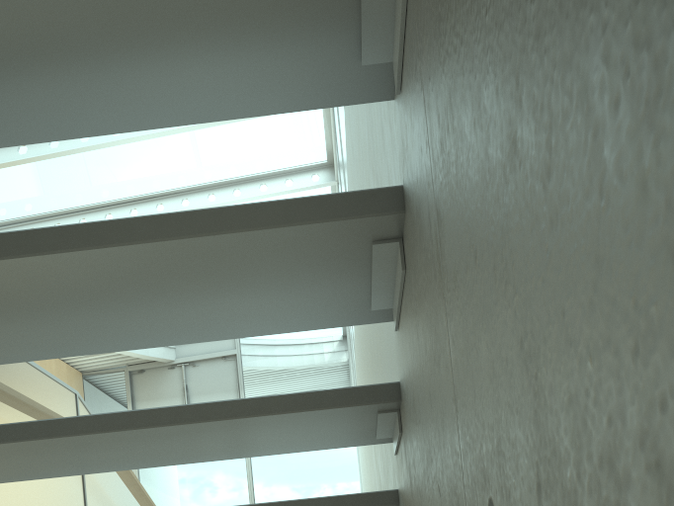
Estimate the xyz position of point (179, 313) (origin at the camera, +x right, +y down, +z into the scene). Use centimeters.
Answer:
(-28, 10, 153)

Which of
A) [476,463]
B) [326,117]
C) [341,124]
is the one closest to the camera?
[476,463]

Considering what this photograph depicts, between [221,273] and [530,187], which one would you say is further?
[221,273]

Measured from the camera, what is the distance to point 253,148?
979 cm

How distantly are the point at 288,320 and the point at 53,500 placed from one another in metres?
2.70

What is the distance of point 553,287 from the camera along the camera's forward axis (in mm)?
428

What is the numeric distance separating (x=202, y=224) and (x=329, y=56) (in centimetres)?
27

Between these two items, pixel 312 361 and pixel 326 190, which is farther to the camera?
pixel 312 361

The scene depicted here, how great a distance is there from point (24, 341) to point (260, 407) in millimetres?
451

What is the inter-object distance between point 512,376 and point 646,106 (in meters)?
0.26

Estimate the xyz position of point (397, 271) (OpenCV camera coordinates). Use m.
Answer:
(0.10, 0.03, 1.40)

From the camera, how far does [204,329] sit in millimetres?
1621

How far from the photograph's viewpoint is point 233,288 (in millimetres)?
1441

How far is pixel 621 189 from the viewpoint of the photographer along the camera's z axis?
0.33m

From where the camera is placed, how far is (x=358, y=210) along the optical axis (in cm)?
125

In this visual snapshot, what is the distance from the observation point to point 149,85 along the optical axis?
3.97 feet

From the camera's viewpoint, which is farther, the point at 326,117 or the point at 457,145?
the point at 326,117

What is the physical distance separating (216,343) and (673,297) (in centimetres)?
1501

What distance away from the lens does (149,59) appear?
1.16 m

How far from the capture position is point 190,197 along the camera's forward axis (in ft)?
34.0

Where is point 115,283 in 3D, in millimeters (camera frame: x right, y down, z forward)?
(-345, 45, 1368)

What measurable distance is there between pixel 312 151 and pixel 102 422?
855 centimetres

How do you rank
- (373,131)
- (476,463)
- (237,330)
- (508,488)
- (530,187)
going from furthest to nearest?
(373,131), (237,330), (476,463), (508,488), (530,187)
